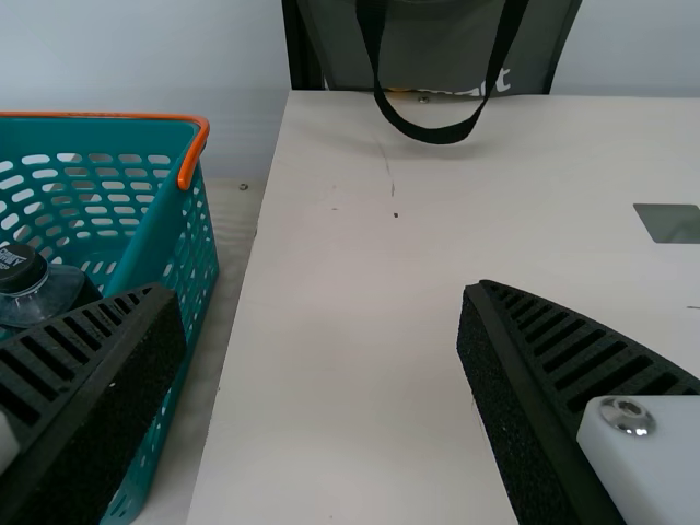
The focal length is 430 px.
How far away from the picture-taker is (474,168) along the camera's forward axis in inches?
17.43

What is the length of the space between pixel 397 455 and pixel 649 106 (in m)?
0.52

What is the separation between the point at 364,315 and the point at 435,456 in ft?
0.37

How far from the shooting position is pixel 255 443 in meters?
0.27

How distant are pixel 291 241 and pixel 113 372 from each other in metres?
0.30

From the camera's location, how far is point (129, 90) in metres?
0.73

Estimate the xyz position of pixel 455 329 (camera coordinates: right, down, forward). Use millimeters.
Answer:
(80, 56, 323)

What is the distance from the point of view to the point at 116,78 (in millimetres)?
713

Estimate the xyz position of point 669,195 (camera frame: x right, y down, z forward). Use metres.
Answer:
(0.316, -0.060, 0.418)

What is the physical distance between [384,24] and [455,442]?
12.14 inches

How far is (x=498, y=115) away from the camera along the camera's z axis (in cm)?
50.6

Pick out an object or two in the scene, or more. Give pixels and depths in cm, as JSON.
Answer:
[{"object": "teal basket", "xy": [165, 234], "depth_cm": 34.3}, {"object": "black-capped bottle", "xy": [47, 287], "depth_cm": 35.0}]

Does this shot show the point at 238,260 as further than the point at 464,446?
Yes

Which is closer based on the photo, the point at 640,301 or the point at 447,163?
the point at 640,301

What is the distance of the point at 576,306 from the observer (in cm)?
33.5

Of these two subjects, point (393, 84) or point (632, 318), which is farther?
point (393, 84)

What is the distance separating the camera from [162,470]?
385 millimetres

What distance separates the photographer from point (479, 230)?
1.274ft
